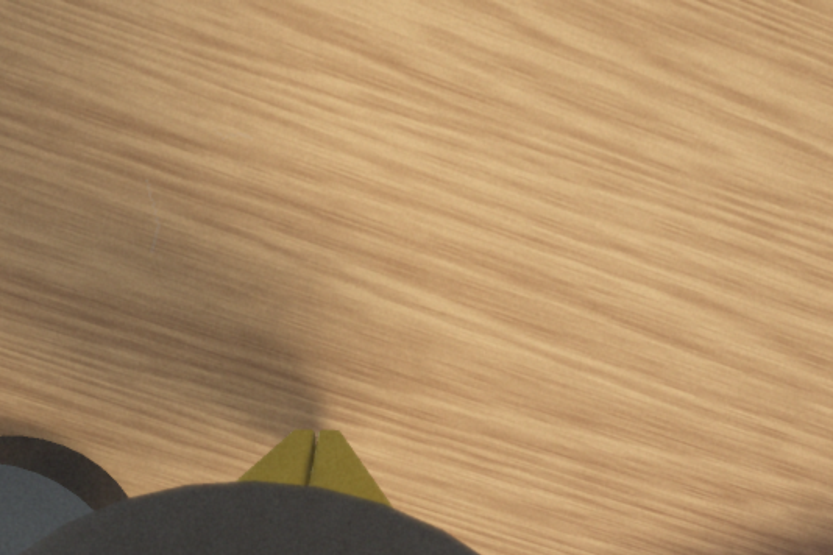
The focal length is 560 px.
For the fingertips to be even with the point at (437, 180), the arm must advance 0.5 cm.
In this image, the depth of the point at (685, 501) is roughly 14.0 cm.
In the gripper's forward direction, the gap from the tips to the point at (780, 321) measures 0.7 cm.
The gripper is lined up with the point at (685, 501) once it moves 9.0 cm to the right and 1.7 cm down.
